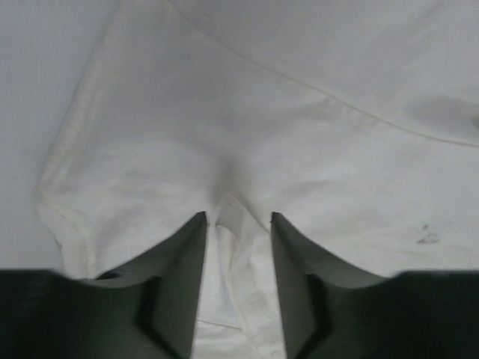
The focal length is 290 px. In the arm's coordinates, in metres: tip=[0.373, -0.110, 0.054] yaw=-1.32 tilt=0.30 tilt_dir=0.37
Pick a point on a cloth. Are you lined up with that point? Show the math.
Cloth: pixel (239, 149)
Where the gripper would land: (241, 174)
Error right in the image: about -0.002 m
Error up in the image: about 0.017 m
Image right, in the arm's axes = (cos(yaw), sin(yaw)) = (cos(-1.32), sin(-1.32)) = (0.248, -0.969)
Image up, in the arm's axes = (-sin(yaw), cos(yaw)) = (0.969, 0.248)
Move = error right * image right + error up * image up = -0.002 * (0.248, -0.969) + 0.017 * (0.969, 0.248) = (0.016, 0.006) m
Goal = tip + move = (0.373, -0.110) + (0.016, 0.006) = (0.389, -0.104) m
Length of the move = sqrt(0.016^2 + 0.006^2) = 0.017 m
Lined up (within 0.02 m)? 0.017 < 0.02, so yes
